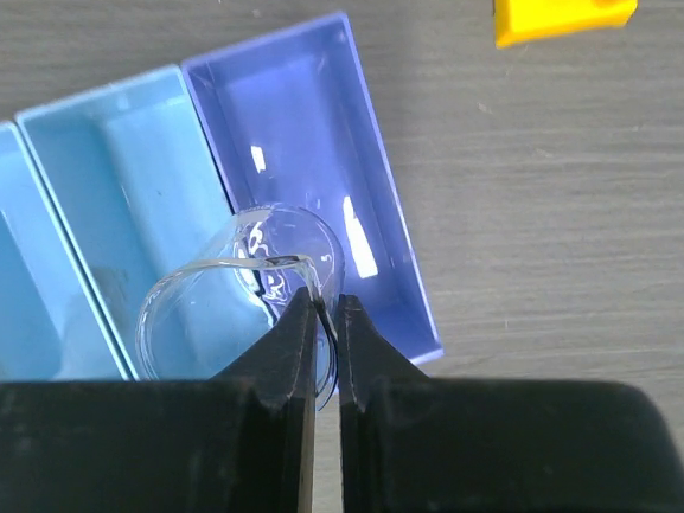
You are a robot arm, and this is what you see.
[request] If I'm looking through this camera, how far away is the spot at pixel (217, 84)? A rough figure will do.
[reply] approximately 25cm
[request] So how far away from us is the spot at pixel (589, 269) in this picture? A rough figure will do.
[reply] approximately 31cm
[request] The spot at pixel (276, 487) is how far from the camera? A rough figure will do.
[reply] approximately 6cm
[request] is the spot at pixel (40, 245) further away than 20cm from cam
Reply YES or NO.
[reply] YES
